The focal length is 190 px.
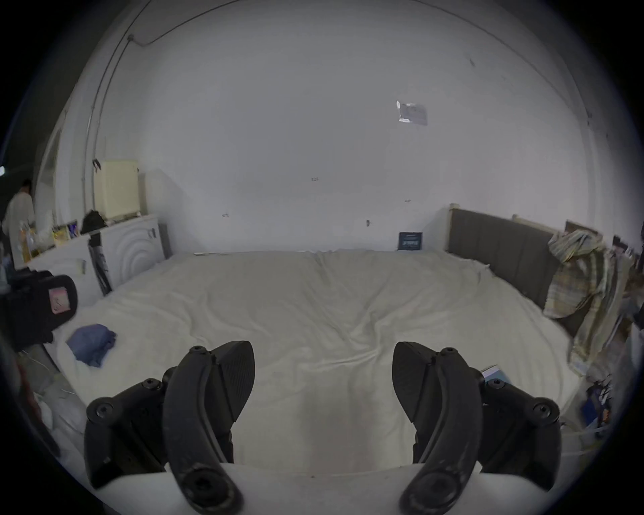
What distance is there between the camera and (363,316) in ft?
1.76

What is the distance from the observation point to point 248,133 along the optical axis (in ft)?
3.41

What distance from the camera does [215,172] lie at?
1.12 metres

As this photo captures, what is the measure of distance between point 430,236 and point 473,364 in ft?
3.52

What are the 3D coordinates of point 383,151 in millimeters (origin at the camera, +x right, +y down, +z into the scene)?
(392, -681, 1060)

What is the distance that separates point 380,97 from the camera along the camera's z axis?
933mm

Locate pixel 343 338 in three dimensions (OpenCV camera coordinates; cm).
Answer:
(5.6, 20.6, 45.9)

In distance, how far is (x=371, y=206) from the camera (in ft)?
3.85

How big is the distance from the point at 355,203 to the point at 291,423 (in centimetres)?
115.6

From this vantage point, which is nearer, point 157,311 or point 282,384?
point 282,384

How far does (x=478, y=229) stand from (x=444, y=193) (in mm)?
429

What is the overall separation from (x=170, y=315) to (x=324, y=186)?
41.65 inches

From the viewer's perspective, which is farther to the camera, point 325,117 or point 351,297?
point 325,117

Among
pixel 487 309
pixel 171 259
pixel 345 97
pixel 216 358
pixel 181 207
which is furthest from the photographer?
pixel 181 207

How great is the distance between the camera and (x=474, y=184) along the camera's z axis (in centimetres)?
106.9

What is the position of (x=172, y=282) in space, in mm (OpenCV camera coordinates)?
(-724, 121, 732)

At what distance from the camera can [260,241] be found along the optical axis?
1268 millimetres

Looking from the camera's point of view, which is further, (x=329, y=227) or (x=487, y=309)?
(x=329, y=227)

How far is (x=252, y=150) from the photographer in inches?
42.50

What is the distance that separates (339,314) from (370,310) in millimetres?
95

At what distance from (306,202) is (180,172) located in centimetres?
104.3

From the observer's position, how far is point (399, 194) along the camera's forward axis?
114.3 centimetres

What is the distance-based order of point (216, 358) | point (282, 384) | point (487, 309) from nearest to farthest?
point (216, 358)
point (282, 384)
point (487, 309)
